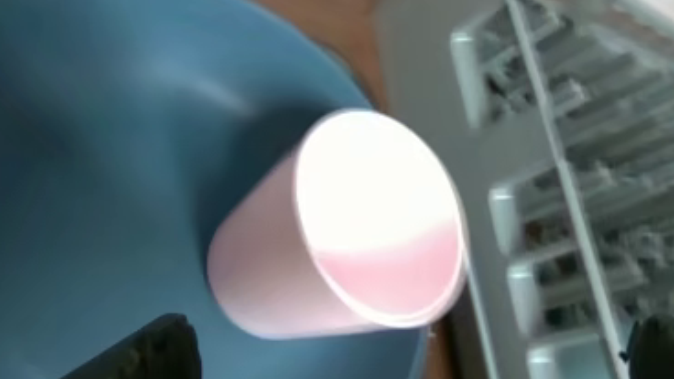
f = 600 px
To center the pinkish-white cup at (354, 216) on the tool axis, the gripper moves 2.3cm left and 6.1cm down.
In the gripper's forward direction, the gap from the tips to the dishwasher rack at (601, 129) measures 29.6cm.
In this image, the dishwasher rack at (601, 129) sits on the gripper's right.
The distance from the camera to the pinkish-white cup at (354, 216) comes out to 23.7cm.
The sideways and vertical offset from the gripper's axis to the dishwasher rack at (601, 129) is 12.8cm right and 10.2cm down.
